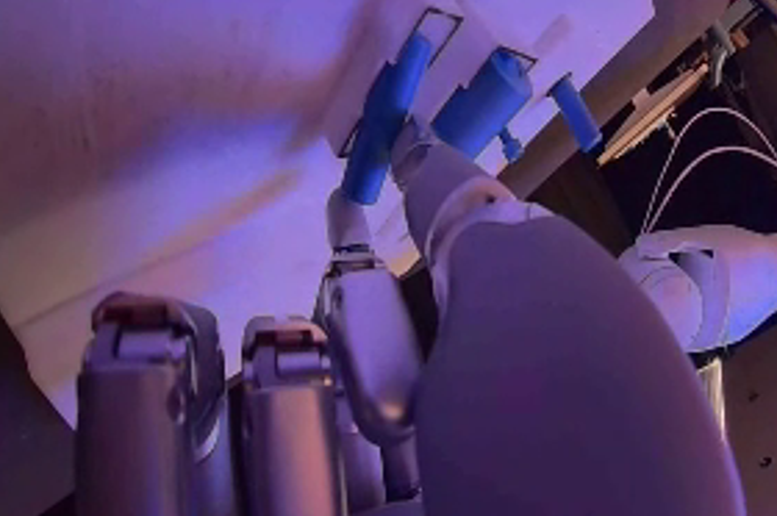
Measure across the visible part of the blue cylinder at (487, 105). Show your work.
Actual span ≈ 1.9 cm
Edge pixels: (468, 87), (506, 123)
Apparent span = √((506 − 468)² + (123 − 87)²) = 52 px
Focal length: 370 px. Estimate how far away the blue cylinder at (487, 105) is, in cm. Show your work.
Depth = focal length × actual span / apparent span = 370 × 1.9 / 52 = 13.5 cm
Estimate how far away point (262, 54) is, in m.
0.09
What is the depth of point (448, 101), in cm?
13.5
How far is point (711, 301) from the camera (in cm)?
34.5
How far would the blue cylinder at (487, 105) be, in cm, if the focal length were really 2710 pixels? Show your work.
Depth = focal length × actual span / apparent span = 2710 × 1.9 / 52 = 99.0 cm
